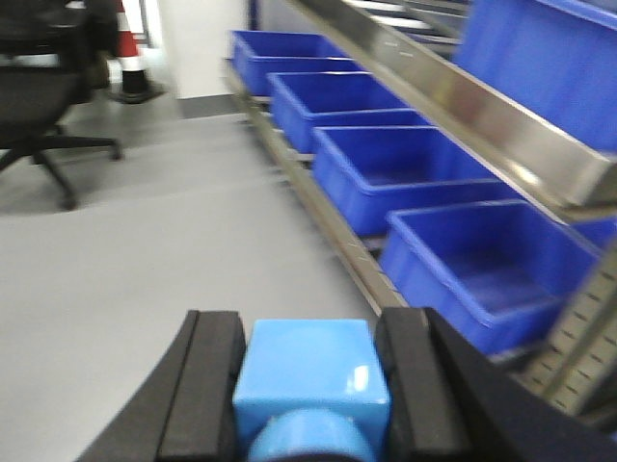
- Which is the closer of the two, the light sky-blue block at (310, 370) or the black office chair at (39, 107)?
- The light sky-blue block, by the look of it.
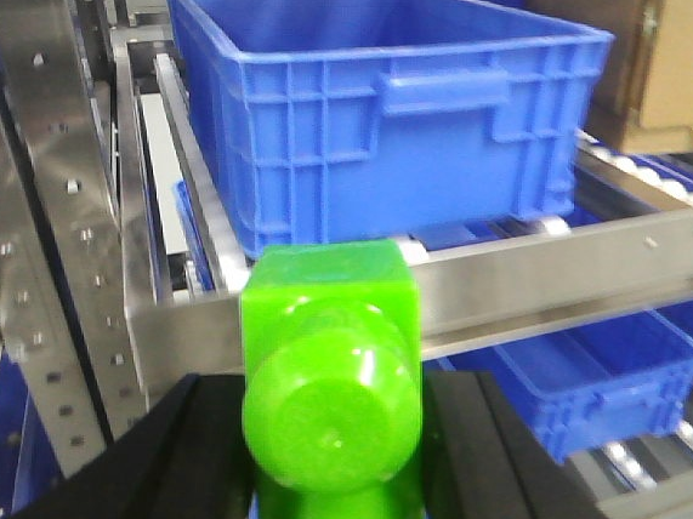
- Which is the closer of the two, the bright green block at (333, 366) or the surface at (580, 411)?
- The bright green block at (333, 366), by the look of it.
